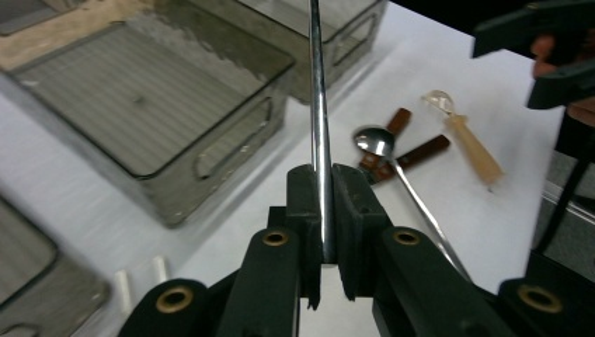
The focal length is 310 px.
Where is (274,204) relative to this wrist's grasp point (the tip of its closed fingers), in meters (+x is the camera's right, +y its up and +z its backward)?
(-0.029, -0.023, -0.143)

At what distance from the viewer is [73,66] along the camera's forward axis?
0.318 metres

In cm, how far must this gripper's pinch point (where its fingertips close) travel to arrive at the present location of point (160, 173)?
10.8

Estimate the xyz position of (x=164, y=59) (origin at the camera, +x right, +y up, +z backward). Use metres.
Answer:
(-0.149, 0.122, -0.340)

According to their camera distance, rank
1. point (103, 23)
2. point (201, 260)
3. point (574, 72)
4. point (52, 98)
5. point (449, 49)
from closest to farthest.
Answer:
point (574, 72), point (201, 260), point (52, 98), point (103, 23), point (449, 49)

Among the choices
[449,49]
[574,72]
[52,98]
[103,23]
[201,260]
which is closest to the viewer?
[574,72]

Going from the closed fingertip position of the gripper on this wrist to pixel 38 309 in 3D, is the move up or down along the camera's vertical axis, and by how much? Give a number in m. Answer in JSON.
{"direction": "down", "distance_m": 0.062}

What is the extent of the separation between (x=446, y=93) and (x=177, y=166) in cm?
32.1

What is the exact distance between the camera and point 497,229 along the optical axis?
0.881 feet

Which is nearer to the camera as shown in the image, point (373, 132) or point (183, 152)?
point (183, 152)

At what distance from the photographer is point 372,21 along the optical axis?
34.2 cm

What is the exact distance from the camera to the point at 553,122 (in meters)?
0.360

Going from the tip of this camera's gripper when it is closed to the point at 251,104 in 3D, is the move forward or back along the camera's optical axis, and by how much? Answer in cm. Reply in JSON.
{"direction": "forward", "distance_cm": 10.8}

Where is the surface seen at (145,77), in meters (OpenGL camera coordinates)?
(-0.161, 0.096, -0.321)

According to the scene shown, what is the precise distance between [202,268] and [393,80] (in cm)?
29.6

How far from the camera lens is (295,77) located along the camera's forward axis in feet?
1.002

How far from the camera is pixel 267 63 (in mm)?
266

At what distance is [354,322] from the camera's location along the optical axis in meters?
0.213

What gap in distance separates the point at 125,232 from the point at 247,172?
10.6 cm

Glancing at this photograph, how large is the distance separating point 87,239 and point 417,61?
15.92 inches

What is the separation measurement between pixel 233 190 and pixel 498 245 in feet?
0.763

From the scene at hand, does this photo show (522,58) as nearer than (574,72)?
No

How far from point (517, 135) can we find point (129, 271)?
15.83 inches

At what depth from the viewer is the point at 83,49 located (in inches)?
13.15

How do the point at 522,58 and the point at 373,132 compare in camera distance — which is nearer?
the point at 373,132

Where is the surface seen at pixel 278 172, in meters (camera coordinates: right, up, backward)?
(-0.017, -0.003, -0.276)

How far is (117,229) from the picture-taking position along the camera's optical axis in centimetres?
23.0
